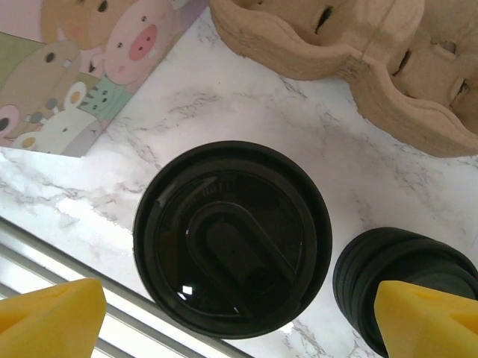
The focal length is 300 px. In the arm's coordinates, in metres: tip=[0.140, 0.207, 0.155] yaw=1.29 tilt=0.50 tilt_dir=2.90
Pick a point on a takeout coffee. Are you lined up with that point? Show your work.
Takeout coffee: at (232, 239)
Going straight down, the gripper lands at: (241, 273)
Gap right in the picture ~ -0.003 m
Gap up in the picture ~ 0.014 m
Picture right, in the arm's axes = (cos(yaw), sin(yaw)) = (cos(1.29), sin(1.29)) = (0.277, 0.961)
Picture up, in the arm's axes = (-sin(yaw), cos(yaw)) = (-0.961, 0.277)
Move = gap right * picture right + gap up * picture up = -0.003 * (0.277, 0.961) + 0.014 * (-0.961, 0.277) = (-0.014, 0.001) m
Target = tip + move = (0.140, 0.207) + (-0.014, 0.001) = (0.126, 0.208) m
Length of the move = sqrt((-0.014)**2 + 0.001**2) = 0.014 m
Lined up (within 0.02 m)? 0.014 < 0.02, so yes
